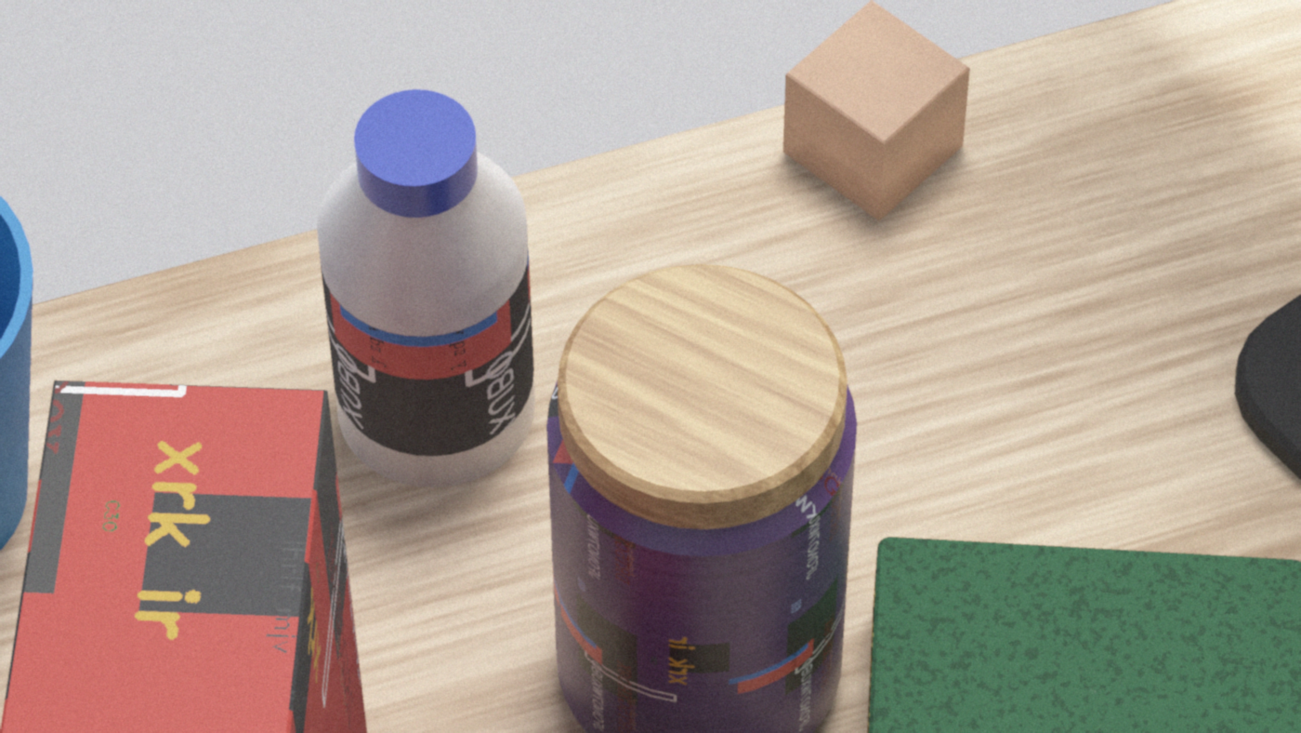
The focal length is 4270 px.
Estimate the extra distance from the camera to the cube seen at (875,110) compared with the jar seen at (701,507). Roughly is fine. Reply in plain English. The front-to-back separation from the jar seen at (701,507) back to the cube seen at (875,110) is 18 centimetres.
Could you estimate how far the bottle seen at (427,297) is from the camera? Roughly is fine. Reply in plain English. Along the camera's viewing axis, the bottle seen at (427,297) is 106 centimetres out.
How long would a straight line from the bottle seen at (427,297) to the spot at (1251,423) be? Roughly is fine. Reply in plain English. The distance from the bottle seen at (427,297) to the spot at (1251,423) is 23 centimetres.
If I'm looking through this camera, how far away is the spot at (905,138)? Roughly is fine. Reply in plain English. Looking through the camera, the spot at (905,138) is about 116 centimetres away.
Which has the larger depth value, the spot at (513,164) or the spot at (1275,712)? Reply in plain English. Between the spot at (513,164) and the spot at (1275,712), the object deeper in the scene is the spot at (513,164).
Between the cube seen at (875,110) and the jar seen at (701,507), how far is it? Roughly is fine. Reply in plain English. In the real scene, the jar seen at (701,507) and the cube seen at (875,110) are separated by 21 centimetres, point to point.
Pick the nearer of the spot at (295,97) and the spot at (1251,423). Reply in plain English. Comparing the spot at (295,97) and the spot at (1251,423), the smaller distance from the camera belongs to the spot at (1251,423).
